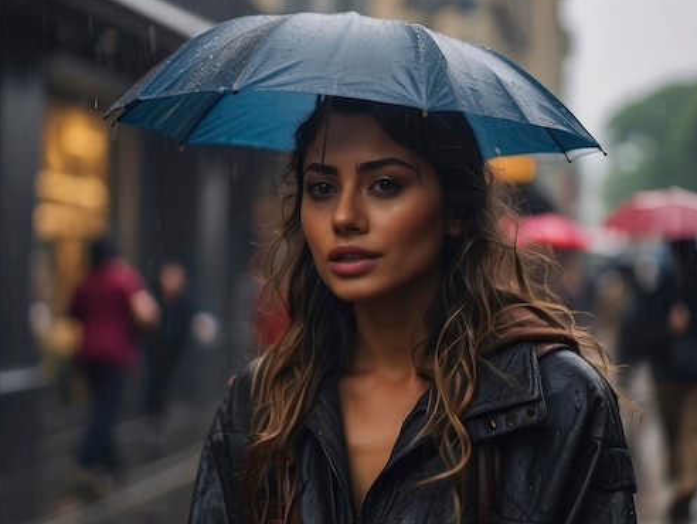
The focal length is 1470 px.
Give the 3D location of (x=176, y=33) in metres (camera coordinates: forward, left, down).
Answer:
(13.95, 1.64, -2.18)

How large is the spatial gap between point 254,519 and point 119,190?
1344cm

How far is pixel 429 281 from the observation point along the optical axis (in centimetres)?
267

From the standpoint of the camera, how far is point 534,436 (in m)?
2.40

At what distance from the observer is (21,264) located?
11870 mm

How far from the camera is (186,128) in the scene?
10.7ft

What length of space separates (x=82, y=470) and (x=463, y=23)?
3511 centimetres

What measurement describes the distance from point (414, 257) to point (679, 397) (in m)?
7.74

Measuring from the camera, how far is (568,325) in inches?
106

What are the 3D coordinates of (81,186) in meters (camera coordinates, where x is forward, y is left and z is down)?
(14.68, 2.68, -0.76)

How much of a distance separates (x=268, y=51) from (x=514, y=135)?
2.25 feet

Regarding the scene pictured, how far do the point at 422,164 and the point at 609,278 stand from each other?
16413mm

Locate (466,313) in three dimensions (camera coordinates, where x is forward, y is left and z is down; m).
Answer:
(2.60, -0.21, 0.09)

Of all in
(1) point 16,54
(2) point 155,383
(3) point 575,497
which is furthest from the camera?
(2) point 155,383

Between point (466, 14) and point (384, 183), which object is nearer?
point (384, 183)

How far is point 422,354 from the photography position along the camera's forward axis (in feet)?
8.54

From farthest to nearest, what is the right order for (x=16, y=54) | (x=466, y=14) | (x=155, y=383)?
1. (x=466, y=14)
2. (x=155, y=383)
3. (x=16, y=54)

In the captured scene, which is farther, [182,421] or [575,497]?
[182,421]

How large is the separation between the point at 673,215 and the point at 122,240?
21.7ft

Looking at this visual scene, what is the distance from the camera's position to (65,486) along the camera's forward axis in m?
11.2

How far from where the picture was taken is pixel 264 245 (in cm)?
315

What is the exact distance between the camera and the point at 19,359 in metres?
11.8

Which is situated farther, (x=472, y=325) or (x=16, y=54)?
(x=16, y=54)
